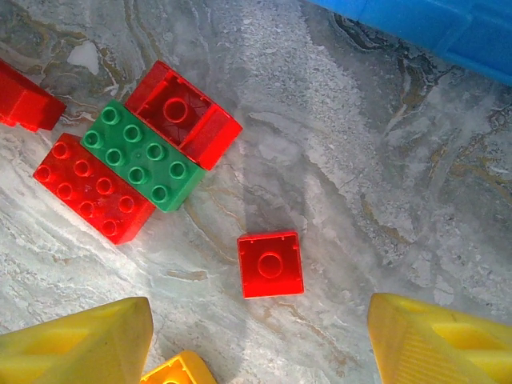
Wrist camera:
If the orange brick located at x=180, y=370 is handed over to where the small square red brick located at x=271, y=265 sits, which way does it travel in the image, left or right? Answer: right
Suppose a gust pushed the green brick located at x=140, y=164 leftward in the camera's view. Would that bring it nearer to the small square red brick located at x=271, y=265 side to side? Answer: no
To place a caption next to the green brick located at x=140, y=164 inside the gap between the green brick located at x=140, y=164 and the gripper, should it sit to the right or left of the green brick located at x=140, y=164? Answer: right
